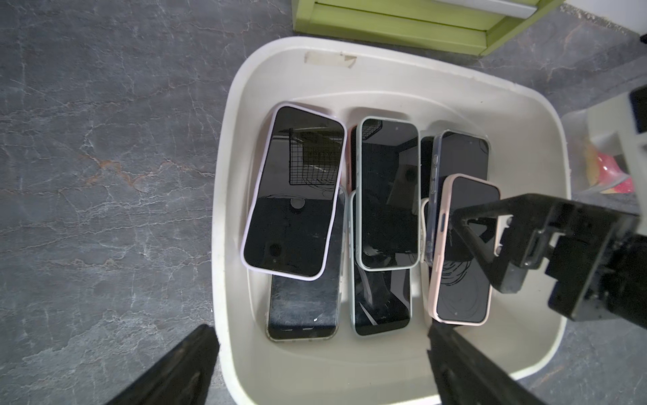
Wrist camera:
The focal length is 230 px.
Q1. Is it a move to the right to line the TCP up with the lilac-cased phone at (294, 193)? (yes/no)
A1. no

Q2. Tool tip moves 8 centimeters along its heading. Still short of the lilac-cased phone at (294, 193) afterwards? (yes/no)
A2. yes

